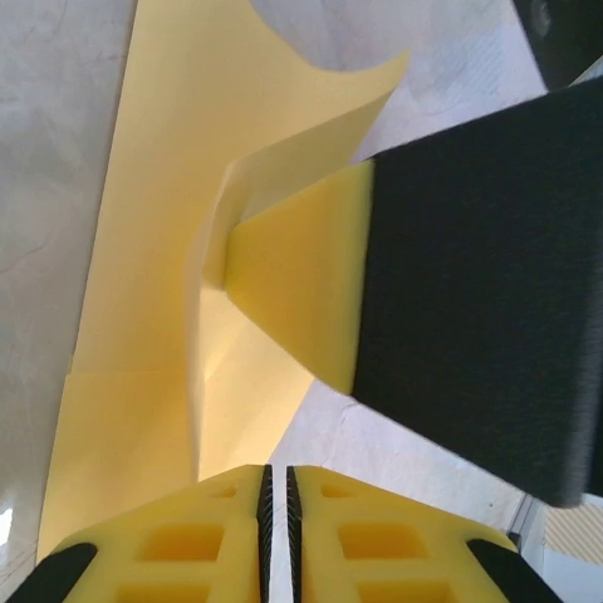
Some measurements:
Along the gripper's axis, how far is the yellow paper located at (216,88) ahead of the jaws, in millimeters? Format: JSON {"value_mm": 71}
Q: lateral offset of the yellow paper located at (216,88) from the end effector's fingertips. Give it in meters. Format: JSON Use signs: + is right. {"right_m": -0.016}
